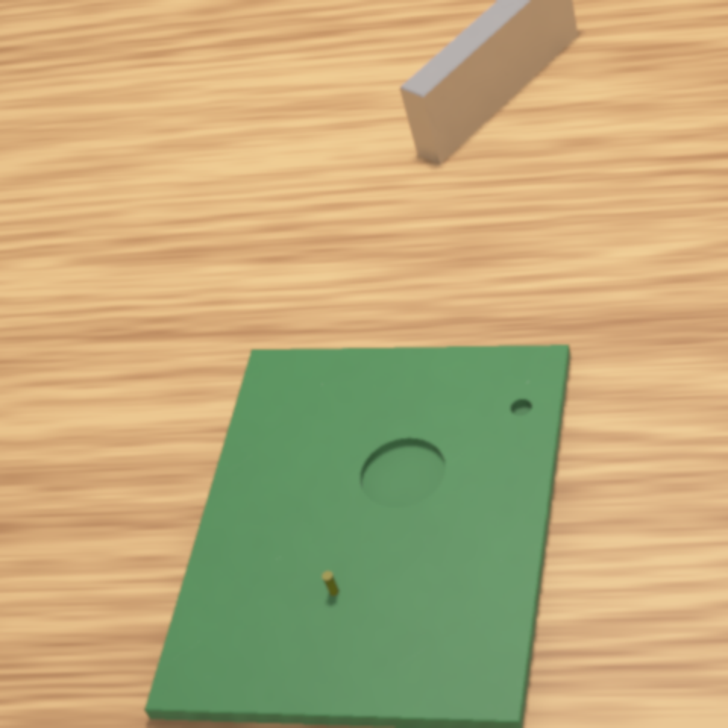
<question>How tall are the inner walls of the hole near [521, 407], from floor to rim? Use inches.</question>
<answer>0.2</answer>
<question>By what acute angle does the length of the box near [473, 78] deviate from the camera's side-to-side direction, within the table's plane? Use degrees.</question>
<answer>48</answer>
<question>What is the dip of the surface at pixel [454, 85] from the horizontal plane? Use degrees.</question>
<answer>90</answer>
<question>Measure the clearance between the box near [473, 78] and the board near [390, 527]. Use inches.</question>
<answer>5.9</answer>
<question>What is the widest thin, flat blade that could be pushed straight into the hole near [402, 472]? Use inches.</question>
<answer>1.7</answer>
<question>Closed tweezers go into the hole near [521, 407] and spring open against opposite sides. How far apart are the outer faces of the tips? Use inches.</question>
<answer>0.4</answer>
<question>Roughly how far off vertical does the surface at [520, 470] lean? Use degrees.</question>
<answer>90</answer>
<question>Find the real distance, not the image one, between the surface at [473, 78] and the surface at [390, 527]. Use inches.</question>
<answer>11.9</answer>
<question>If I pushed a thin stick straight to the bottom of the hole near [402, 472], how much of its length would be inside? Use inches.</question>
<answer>0.2</answer>
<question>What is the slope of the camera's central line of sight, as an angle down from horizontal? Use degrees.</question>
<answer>46</answer>
